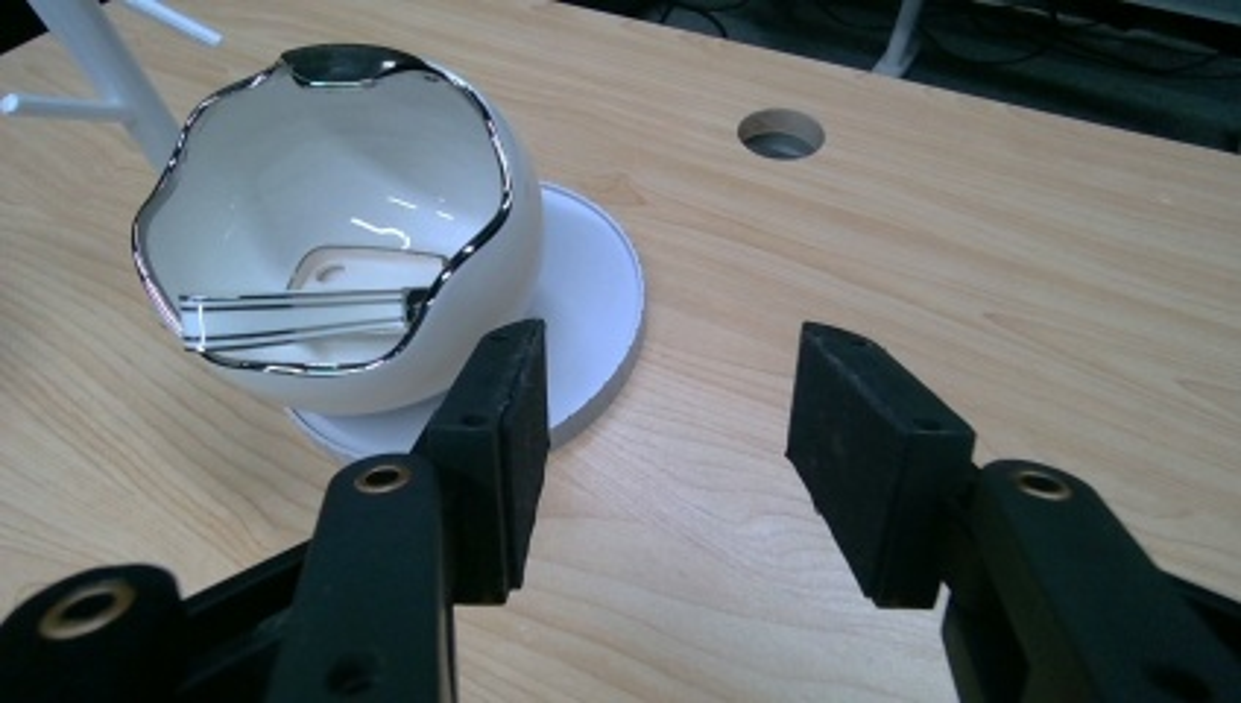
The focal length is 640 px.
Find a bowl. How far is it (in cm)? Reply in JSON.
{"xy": [346, 191], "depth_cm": 27.1}
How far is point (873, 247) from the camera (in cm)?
31.3
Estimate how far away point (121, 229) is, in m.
0.346
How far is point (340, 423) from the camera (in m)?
0.251
